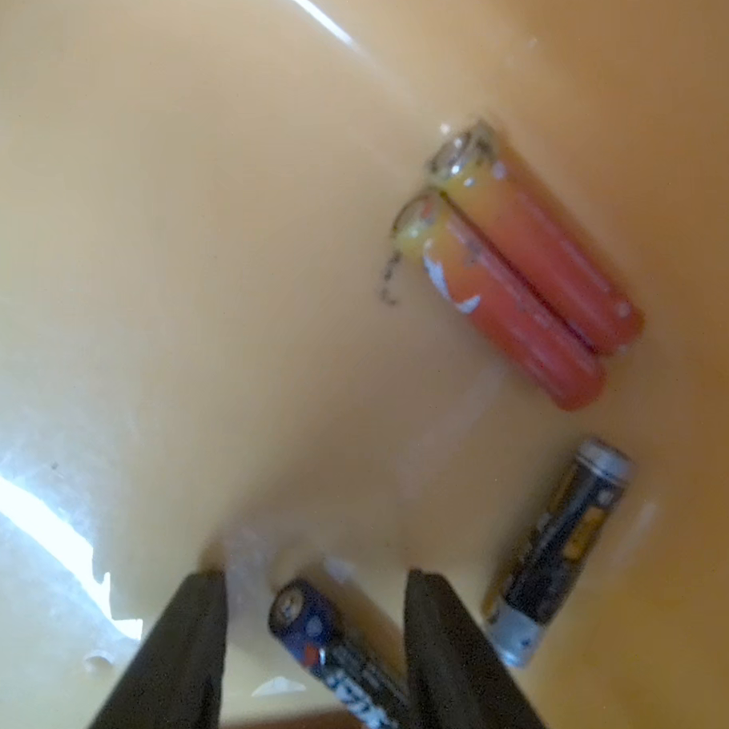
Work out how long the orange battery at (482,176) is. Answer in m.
~0.043 metres

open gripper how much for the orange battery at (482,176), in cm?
~1.1 centimetres

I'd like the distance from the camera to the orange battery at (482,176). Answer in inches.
~3.2 inches

